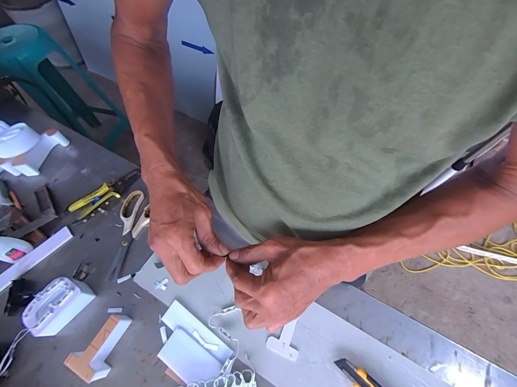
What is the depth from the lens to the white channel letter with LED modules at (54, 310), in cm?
40.6
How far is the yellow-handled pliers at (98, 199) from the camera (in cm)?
53.2
